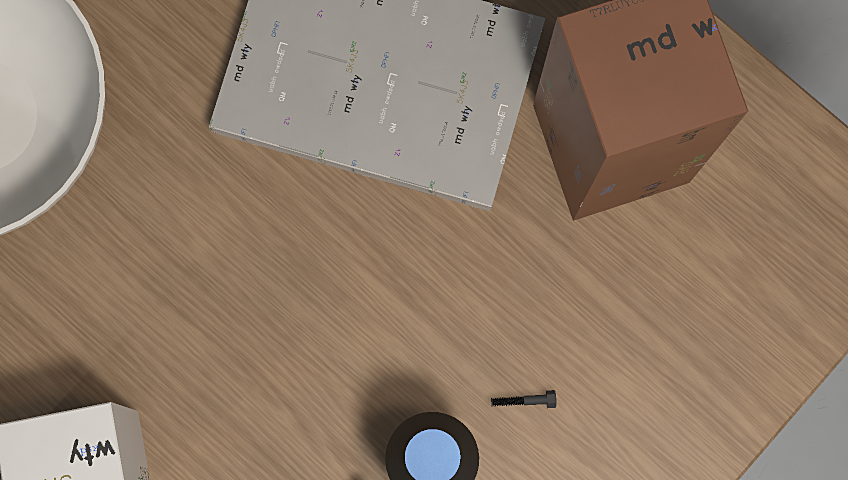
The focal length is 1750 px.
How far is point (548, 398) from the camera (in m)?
1.06
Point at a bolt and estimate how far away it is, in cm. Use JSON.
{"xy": [528, 400], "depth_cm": 106.2}
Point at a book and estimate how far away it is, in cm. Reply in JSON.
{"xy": [383, 88], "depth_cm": 108.1}
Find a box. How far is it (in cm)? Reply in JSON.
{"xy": [634, 99], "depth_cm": 89.0}
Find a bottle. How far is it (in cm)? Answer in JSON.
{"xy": [432, 449], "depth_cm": 94.4}
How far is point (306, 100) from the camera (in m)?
1.08
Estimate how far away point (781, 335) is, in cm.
107.5
